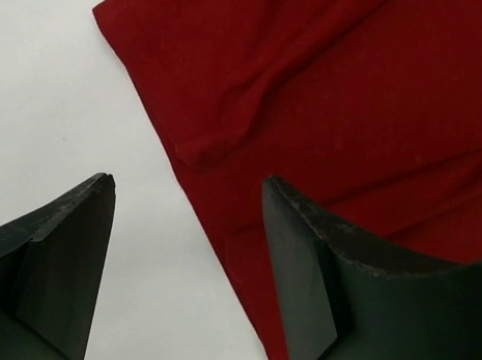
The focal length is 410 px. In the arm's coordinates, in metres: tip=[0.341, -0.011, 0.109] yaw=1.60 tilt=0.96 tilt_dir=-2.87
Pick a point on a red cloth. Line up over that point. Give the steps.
Red cloth: pixel (330, 41)
Where the gripper would land: (242, 170)
Offset right in the picture ≈ 0.050 m
Offset up in the picture ≈ 0.069 m
Picture right, in the arm's axes = (cos(yaw), sin(yaw)) = (cos(1.60), sin(1.60)) = (-0.029, 1.000)
Picture up, in the arm's axes = (-sin(yaw), cos(yaw)) = (-1.000, -0.029)
Move = offset right × picture right + offset up × picture up = 0.050 × (-0.029, 1.000) + 0.069 × (-1.000, -0.029) = (-0.070, 0.048) m
Target = tip + move = (0.341, -0.011) + (-0.070, 0.048) = (0.271, 0.037) m
Length of the move = √((-0.070)² + 0.048²) = 0.085 m
Lined up to begin with (within 0.02 m)? 0.085 ≥ 0.02, so no
